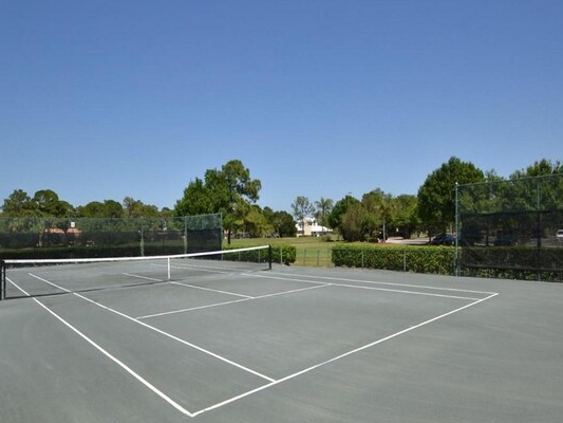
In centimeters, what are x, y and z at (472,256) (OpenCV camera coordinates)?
(844, 199, 1901)

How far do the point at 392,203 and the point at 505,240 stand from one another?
5509 centimetres

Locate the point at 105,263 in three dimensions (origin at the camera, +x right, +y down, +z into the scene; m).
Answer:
(-12.60, 3.74, 30.20)

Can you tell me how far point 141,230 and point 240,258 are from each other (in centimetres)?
882

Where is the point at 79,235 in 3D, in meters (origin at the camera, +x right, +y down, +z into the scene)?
(-14.36, 1.69, 30.11)

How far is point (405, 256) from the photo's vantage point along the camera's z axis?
71.6 ft

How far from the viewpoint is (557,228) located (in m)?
16.7

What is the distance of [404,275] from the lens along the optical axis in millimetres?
20075

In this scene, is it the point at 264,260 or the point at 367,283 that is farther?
the point at 264,260

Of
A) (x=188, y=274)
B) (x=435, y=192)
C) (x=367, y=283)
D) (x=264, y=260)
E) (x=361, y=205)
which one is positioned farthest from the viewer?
(x=361, y=205)

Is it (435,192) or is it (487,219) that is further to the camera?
(435,192)

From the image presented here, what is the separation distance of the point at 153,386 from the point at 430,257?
691 inches

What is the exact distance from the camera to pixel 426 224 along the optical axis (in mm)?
55431

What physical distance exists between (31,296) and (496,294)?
1537 centimetres

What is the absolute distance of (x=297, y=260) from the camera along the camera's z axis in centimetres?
2996

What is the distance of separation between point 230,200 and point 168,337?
3968 centimetres

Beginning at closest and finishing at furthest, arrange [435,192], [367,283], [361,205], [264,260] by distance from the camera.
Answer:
1. [367,283]
2. [264,260]
3. [435,192]
4. [361,205]

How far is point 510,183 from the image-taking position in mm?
18332

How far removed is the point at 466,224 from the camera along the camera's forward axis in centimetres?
1937

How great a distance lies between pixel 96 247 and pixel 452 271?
24046 millimetres

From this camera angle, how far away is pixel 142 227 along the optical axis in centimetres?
3275

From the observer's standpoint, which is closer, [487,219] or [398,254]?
[487,219]

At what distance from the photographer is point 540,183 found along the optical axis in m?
17.4
